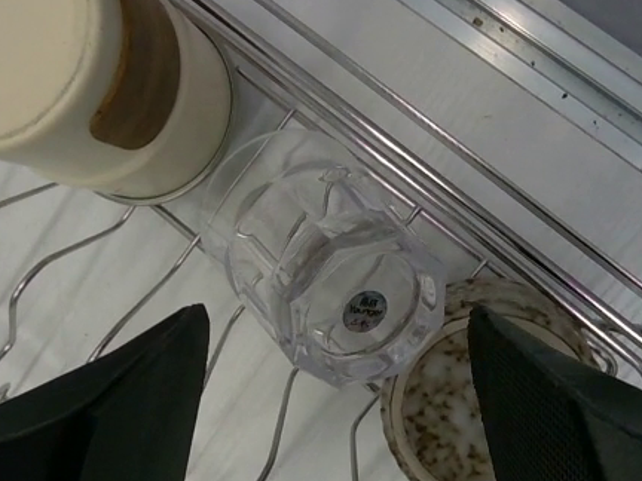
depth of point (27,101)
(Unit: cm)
Approx. 14.6 cm.
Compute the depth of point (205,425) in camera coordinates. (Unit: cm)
Approx. 25.9 cm.
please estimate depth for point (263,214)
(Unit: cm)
Approx. 17.2 cm.
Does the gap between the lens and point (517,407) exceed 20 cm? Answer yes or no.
No.
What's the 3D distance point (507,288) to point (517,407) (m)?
Approx. 0.070 m.
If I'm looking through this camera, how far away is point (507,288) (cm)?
Approx. 17.3 cm.
